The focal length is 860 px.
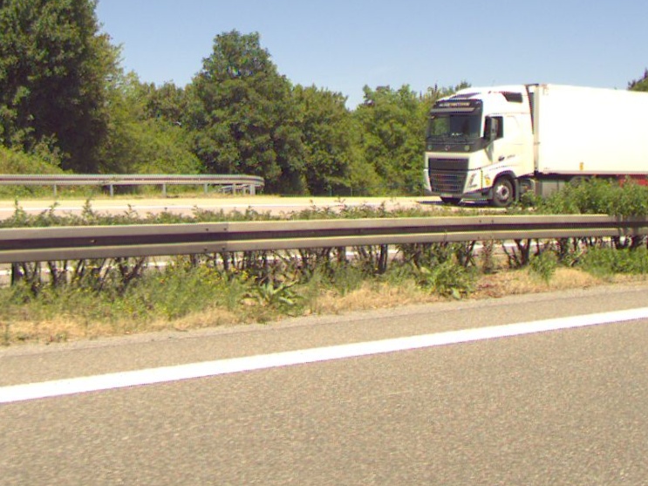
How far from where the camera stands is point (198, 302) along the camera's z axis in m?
8.13

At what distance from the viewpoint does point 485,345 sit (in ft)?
22.8

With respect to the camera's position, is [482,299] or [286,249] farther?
[286,249]

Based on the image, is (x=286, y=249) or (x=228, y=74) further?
(x=228, y=74)

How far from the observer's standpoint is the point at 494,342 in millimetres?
6997

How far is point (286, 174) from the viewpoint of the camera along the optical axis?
237 ft

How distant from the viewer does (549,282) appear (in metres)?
10.6

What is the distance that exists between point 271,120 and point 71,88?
31.8 m

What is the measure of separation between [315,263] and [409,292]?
41.2 inches

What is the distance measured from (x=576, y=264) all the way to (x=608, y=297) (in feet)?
7.38

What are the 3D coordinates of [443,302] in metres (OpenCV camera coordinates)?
(1.11, 0.53, 8.71)

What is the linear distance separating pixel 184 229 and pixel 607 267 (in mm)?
5718

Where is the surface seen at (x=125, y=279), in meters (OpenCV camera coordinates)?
(-1.93, 0.35, 8.21)

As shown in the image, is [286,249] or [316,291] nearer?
[316,291]

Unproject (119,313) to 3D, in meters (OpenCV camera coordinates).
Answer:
(-1.76, 0.59, 7.32)

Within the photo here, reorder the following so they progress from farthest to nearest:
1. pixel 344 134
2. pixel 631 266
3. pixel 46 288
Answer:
pixel 344 134 > pixel 631 266 > pixel 46 288

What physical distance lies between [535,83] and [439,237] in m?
20.7

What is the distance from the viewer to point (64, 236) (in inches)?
306

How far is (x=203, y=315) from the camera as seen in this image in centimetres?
774

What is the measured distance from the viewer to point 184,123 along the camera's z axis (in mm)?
68519

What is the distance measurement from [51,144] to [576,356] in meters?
33.3

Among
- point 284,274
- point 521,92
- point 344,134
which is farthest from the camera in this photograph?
point 344,134

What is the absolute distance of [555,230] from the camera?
12.5 metres
